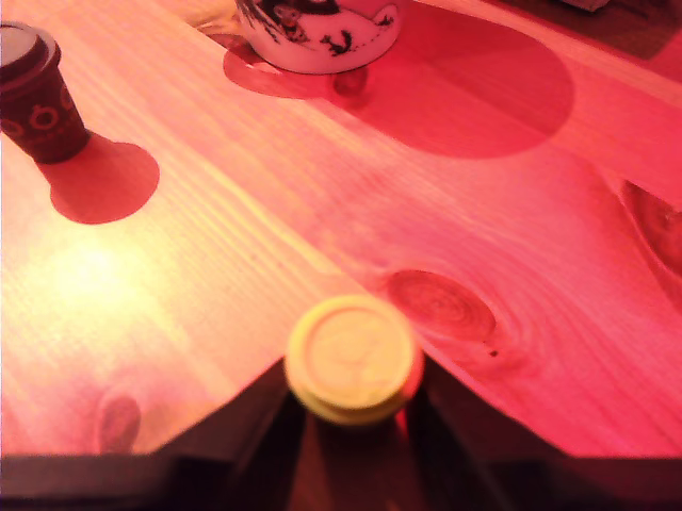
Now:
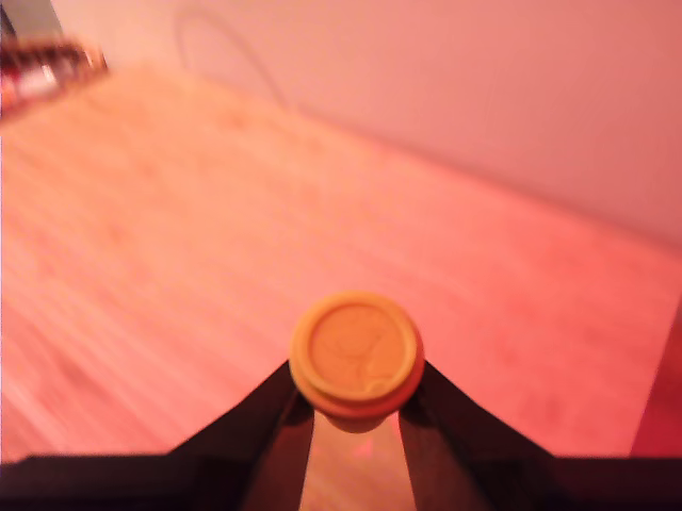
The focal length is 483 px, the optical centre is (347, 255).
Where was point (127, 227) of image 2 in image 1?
out of view
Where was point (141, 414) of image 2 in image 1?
out of view
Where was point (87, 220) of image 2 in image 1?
out of view
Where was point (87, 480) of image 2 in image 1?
on the gripper
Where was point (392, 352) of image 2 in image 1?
moved
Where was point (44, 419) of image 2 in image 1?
out of view
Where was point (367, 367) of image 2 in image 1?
moved
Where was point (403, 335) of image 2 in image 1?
moved
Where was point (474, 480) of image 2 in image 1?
on the gripper
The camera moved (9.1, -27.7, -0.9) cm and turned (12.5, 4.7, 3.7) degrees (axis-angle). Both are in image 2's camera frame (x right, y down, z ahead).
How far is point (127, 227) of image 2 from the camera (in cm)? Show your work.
In image 1: out of view, so can't triangulate
Estimated depth ≈ 30.3 cm
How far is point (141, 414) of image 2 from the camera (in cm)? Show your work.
In image 1: out of view, so can't triangulate
Estimated depth ≈ 21.2 cm
